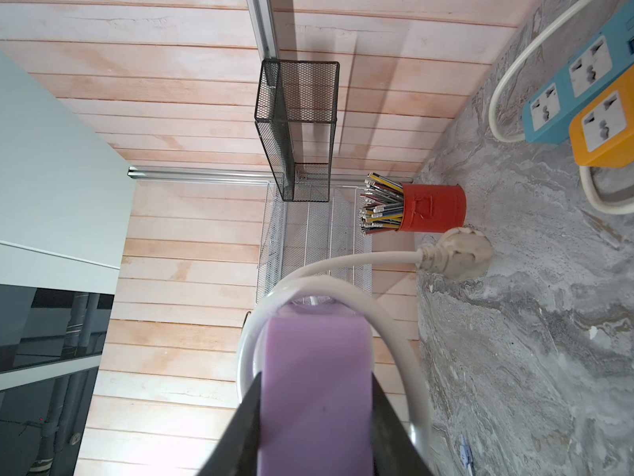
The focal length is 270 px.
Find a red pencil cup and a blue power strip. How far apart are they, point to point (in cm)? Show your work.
Red pencil cup: pixel (433, 204), depth: about 49.6 cm
Blue power strip: pixel (626, 42), depth: about 20.5 cm
Offset across the image: about 8.7 cm
Depth offset = 49.6 - 20.5 = 29.1 cm
Distance = sqrt(offset across the image^2 + depth offset^2) = sqrt(8.7^2 + 29.1^2) = 30.4 cm
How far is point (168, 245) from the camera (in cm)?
86.1
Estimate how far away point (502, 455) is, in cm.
37.6
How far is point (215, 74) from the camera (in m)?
0.53
